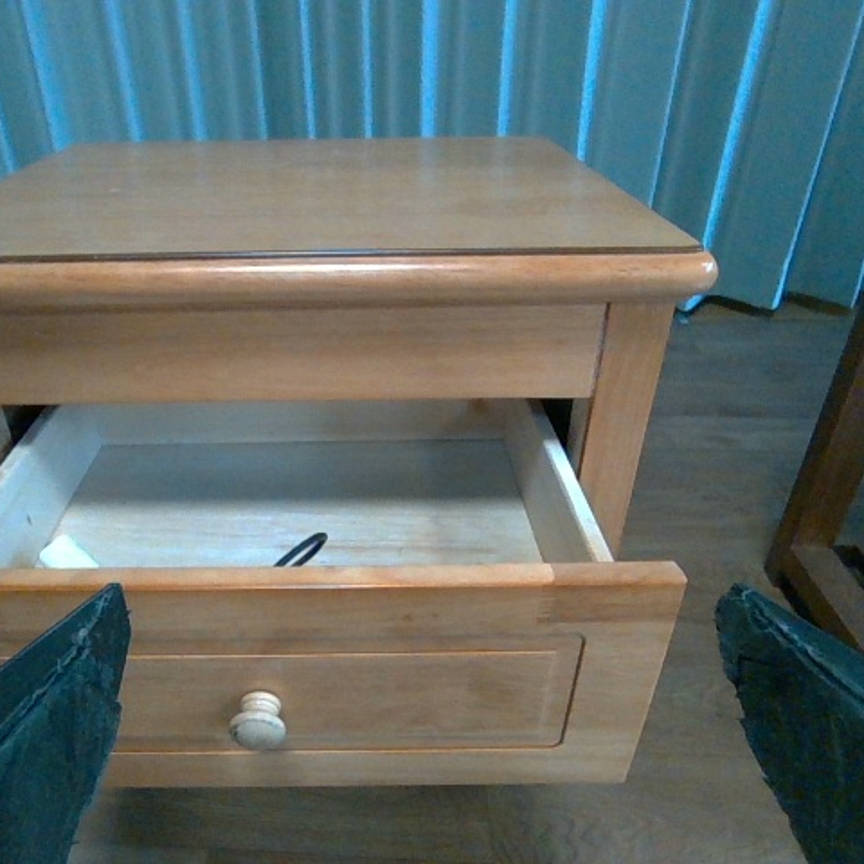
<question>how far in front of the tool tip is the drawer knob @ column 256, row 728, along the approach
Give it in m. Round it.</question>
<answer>Projected onto the approach axis, the distance from the fingertips to the drawer knob @ column 256, row 728 comes to 0.14 m.</answer>
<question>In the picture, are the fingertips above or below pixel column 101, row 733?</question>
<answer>The fingertips appear above pixel column 101, row 733 in the picture.</answer>
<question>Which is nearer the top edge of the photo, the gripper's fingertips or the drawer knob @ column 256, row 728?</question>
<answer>The gripper's fingertips are nearer the top of the photo than the drawer knob @ column 256, row 728.</answer>
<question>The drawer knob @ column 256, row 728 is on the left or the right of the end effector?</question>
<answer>The lateral correction needed for the drawer knob @ column 256, row 728 is to the left.</answer>
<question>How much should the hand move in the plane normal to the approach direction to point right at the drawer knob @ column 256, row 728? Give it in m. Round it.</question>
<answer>Aligning the claw with the drawer knob @ column 256, row 728 in the end effector's frame takes 0.05 m left and 0.20 m down.</answer>
